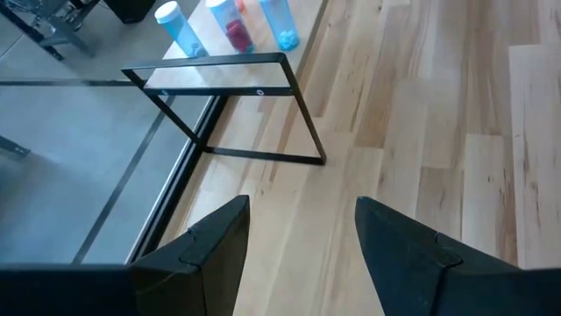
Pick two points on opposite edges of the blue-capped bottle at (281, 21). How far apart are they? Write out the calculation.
Actual size ≈ 2.3 cm
Edges: (270, 27), (292, 17)
Apparent size = √((292 - 270)² + (27 - 17)²) = 24 px
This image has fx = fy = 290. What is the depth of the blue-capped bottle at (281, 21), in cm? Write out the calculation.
Depth = focal length × actual size / apparent size = 290 × 2.3 / 24 = 27.8 cm
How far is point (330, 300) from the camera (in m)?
0.287
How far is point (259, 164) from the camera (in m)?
0.404
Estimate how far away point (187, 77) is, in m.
0.315
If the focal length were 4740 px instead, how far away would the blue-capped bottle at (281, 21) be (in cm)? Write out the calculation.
Depth = focal length × actual size / apparent size = 4740 × 2.3 / 24 = 454.2 cm
